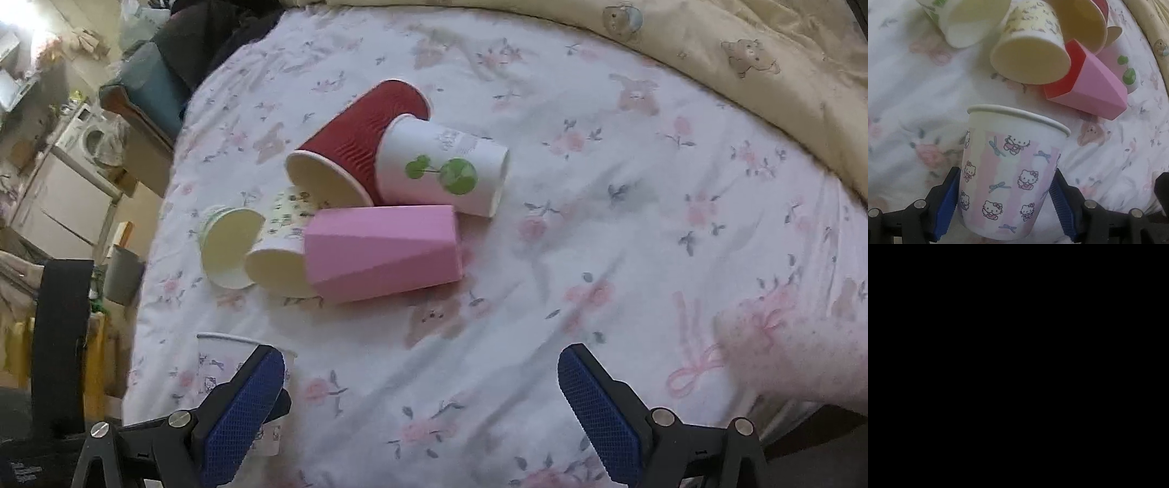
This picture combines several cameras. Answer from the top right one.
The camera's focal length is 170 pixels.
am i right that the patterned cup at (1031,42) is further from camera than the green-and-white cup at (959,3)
yes
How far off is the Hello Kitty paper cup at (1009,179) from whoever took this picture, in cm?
7.7 cm
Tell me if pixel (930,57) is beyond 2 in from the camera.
yes
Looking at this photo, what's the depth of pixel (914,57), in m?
0.127 m
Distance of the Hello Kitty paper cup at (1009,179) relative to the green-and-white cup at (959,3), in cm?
11.7 cm
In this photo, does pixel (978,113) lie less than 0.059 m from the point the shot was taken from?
no
